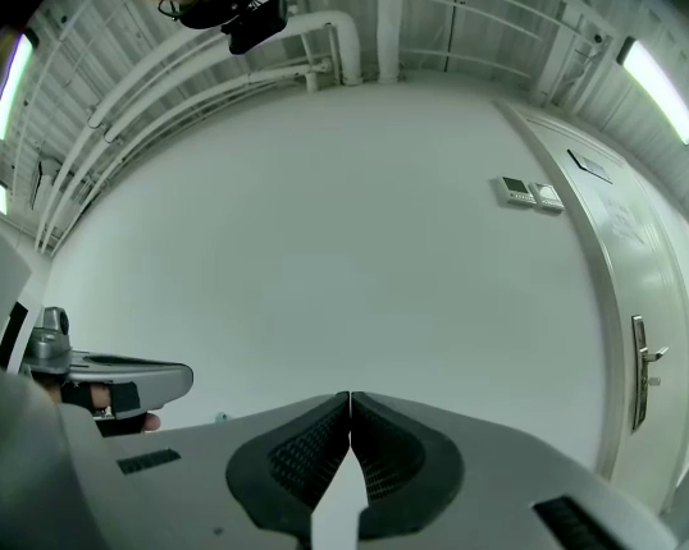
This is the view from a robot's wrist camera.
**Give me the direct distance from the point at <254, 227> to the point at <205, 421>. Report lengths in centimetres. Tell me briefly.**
Around 41.8 centimeters.

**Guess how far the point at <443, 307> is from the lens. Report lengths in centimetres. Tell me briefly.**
That's 30.0 centimeters.

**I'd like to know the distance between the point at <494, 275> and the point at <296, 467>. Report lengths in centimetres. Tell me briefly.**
I'd say 40.6 centimeters.

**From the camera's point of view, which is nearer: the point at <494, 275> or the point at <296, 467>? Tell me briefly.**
Should be the point at <296, 467>.

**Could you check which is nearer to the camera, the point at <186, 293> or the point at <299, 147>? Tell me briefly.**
The point at <186, 293> is in front.

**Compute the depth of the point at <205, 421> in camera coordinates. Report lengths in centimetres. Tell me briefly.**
Close to 25.7 centimeters.

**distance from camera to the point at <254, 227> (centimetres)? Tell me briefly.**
Depth: 41.8 centimeters.

